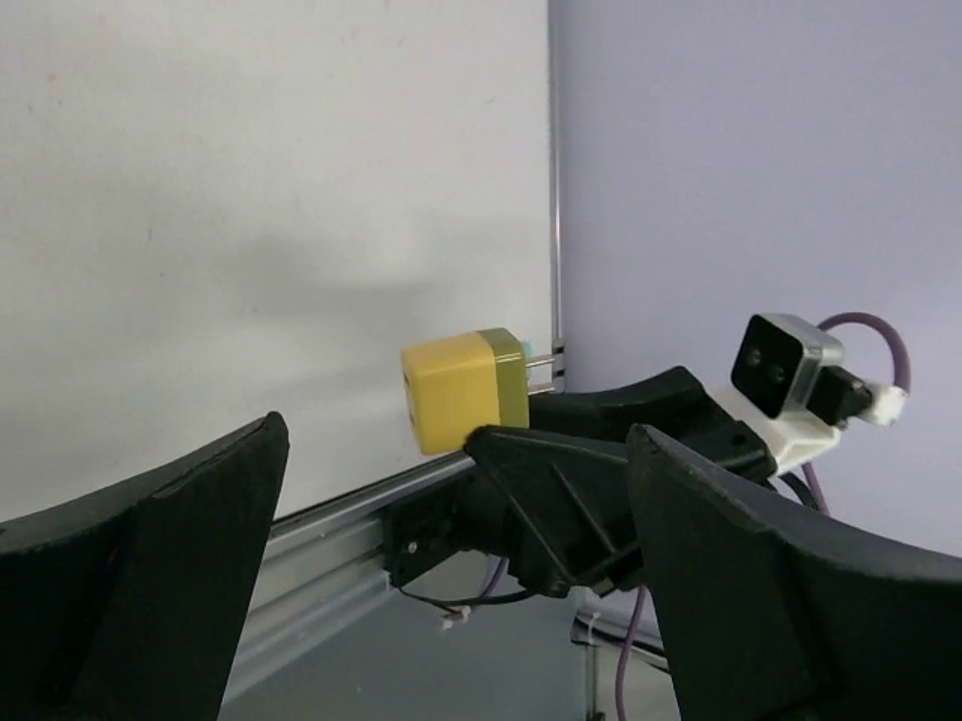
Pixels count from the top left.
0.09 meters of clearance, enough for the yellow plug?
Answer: Yes.
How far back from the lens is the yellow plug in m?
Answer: 0.220 meters.
